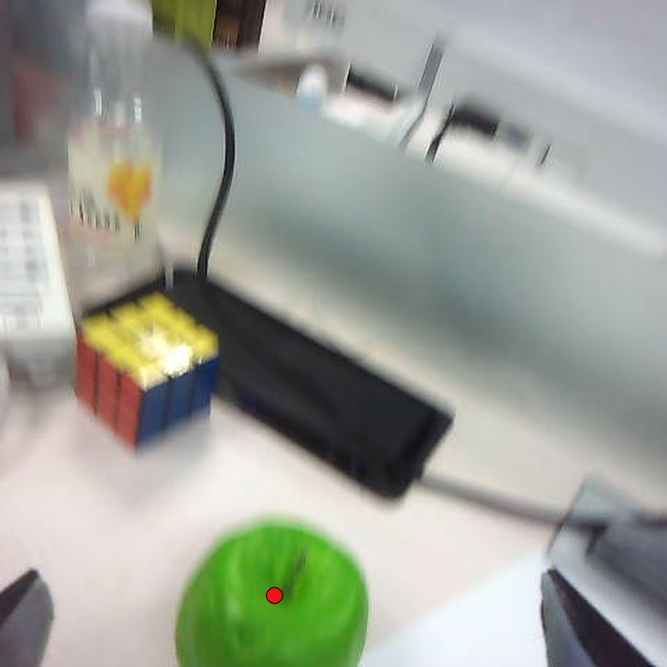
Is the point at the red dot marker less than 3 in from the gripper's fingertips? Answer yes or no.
No
